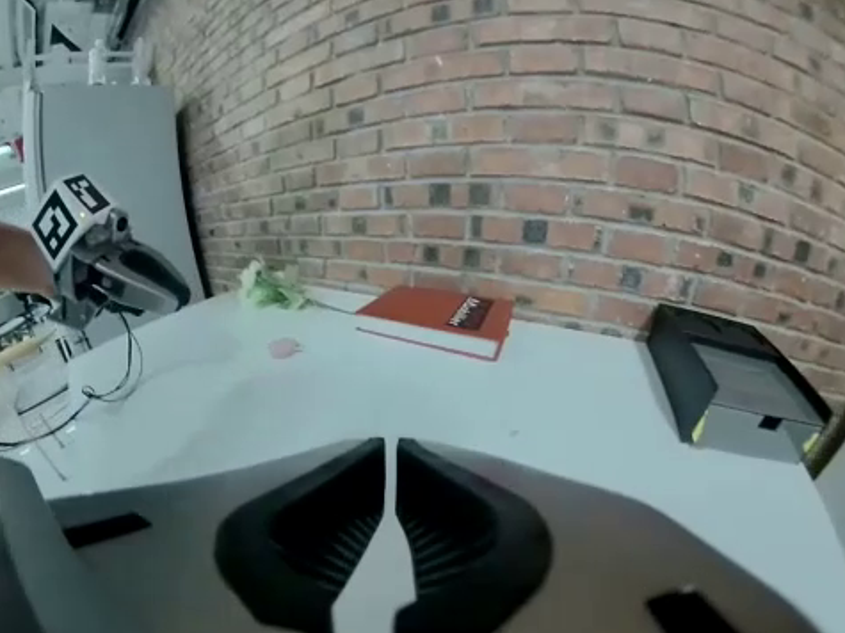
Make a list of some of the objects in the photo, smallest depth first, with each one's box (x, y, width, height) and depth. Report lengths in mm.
1. red book: [356, 286, 156, 75], 415 mm
2. pink object: [269, 338, 33, 21], 433 mm
3. green plant: [240, 258, 71, 51], 573 mm

